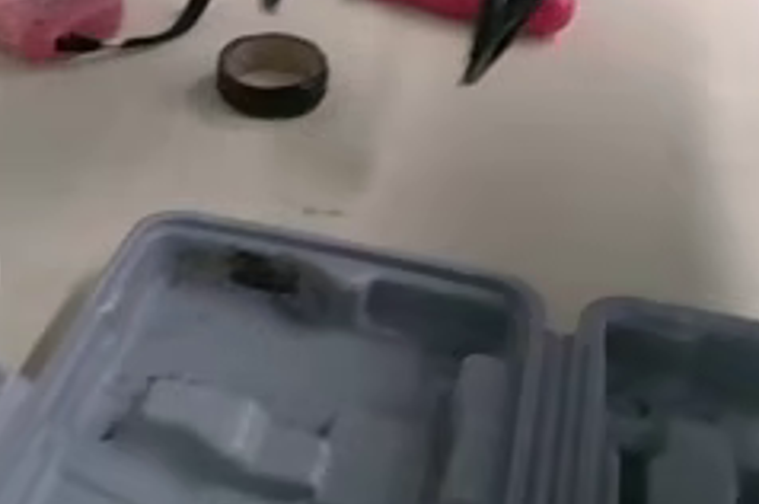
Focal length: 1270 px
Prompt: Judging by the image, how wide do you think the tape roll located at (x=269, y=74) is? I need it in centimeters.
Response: About 3.9 cm.

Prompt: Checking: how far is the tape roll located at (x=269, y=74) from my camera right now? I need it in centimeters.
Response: About 46.7 cm.

